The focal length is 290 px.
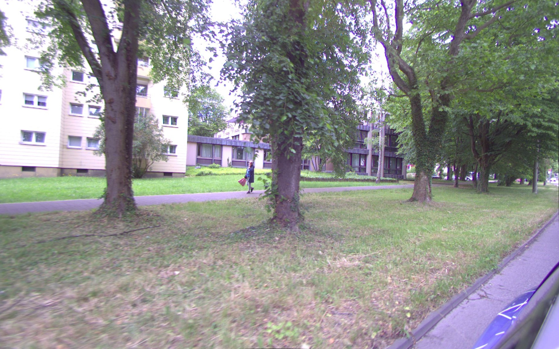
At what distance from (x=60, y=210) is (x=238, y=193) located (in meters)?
8.11

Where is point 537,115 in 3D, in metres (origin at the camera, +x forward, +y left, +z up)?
(15.76, -14.25, 2.93)

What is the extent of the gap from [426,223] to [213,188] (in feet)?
36.7

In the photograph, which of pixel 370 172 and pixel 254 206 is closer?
pixel 254 206

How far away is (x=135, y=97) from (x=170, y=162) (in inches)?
778

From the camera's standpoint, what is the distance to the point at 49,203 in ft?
31.2

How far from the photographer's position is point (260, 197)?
21.2ft

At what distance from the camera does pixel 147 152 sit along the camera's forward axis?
26113 mm

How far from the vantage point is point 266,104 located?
489cm

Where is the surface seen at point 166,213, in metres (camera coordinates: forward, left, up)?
(8.03, 3.04, -1.13)

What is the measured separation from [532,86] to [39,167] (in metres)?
29.9

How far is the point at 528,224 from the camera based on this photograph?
27.3 feet

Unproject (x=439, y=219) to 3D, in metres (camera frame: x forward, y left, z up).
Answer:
(8.46, -4.79, -1.37)

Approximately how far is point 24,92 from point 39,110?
151cm

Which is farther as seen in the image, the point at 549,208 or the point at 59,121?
the point at 59,121

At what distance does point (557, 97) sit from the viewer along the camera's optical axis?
56.4ft

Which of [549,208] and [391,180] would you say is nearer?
[549,208]

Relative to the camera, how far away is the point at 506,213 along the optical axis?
10.1 meters

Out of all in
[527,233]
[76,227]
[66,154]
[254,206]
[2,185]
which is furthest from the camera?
[66,154]

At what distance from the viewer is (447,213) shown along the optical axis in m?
9.77

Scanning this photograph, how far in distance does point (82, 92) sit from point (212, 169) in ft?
78.3

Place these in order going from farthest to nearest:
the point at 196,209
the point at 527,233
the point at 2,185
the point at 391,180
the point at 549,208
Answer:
1. the point at 391,180
2. the point at 2,185
3. the point at 549,208
4. the point at 196,209
5. the point at 527,233

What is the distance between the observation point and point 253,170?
15.5 m
